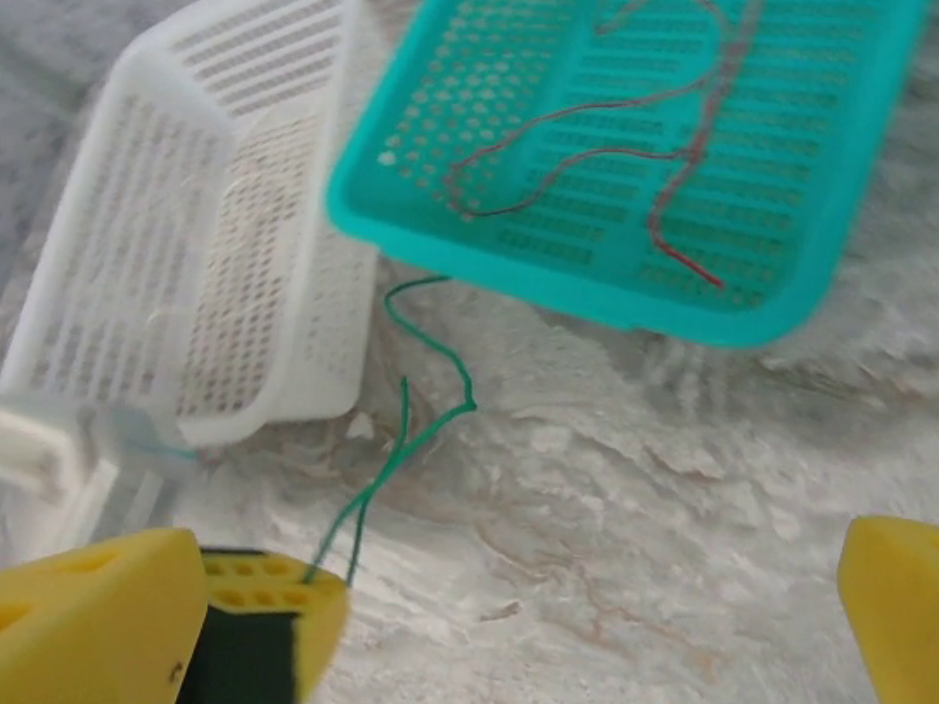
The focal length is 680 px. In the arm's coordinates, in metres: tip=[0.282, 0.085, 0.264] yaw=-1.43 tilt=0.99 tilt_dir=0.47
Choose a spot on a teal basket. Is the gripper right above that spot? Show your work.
Teal basket: at (502, 47)
Where the gripper would land: (777, 605)
Error right in the picture ~ -0.098 m
Error up in the picture ~ 0.326 m
Picture right, in the arm's axes = (cos(yaw), sin(yaw)) = (cos(-1.43), sin(-1.43)) = (0.140, -0.990)
Picture up, in the arm's axes = (-sin(yaw), cos(yaw)) = (0.990, 0.140)
Move = error right * picture right + error up * picture up = -0.098 * (0.140, -0.990) + 0.326 * (0.990, 0.140) = (0.309, 0.143) m
Goal = tip + move = (0.282, 0.085) + (0.309, 0.143) = (0.591, 0.228) m
Length of the move = sqrt(0.309**2 + 0.143**2) = 0.340 m
Lined up (within 0.02 m)? 0.340 >= 0.02, so no
